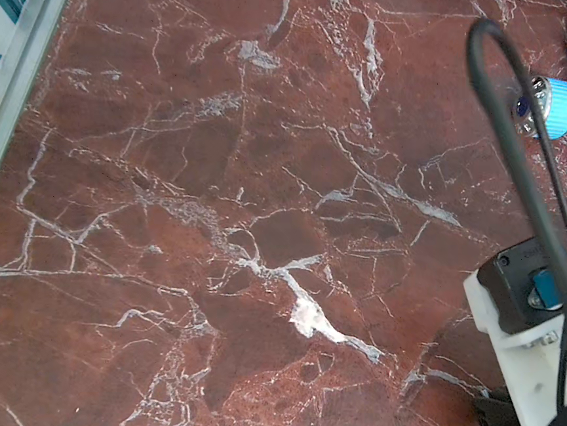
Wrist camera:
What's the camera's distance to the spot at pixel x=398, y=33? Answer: 34.1 centimetres
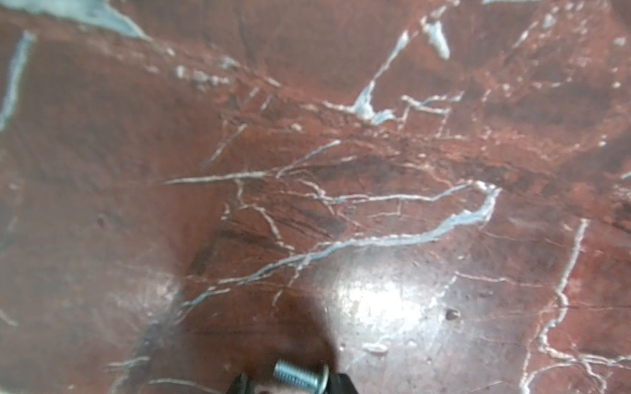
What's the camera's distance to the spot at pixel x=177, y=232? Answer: 7.8 centimetres
